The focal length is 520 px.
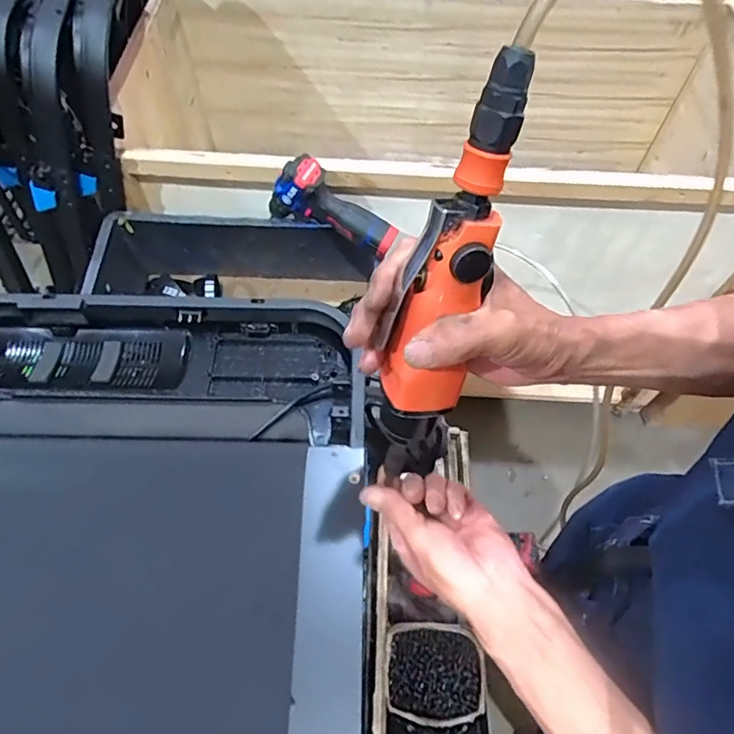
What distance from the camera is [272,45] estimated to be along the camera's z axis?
1.218 meters

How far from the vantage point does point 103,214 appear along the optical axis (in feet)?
2.935

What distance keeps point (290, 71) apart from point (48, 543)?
1.152 meters

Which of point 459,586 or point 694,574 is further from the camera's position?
point 459,586

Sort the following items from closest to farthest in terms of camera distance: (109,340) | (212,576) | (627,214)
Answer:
(109,340) < (212,576) < (627,214)

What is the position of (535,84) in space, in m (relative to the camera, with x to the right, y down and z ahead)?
(0.435, -0.728, 1.335)

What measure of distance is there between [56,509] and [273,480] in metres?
0.268

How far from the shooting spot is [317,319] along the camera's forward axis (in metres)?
0.607

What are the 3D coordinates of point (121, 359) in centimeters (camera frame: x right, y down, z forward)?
(-28.9, -0.8, 60.9)

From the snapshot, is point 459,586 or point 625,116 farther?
point 625,116

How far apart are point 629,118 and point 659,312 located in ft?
4.239

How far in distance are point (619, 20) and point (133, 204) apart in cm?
113.4

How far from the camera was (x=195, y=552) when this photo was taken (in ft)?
2.299

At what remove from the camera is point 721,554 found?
0.305 meters

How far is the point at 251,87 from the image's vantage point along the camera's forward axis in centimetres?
131.9

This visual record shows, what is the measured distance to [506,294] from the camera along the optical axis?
321mm

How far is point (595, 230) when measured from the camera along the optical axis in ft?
3.091

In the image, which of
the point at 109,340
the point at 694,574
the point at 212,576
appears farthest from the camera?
the point at 212,576

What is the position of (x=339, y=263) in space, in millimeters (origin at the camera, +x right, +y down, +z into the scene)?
(-52, -194, 975)

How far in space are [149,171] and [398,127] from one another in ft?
2.541

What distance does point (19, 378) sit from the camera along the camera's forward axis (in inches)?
23.02

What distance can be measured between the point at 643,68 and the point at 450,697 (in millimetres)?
1413
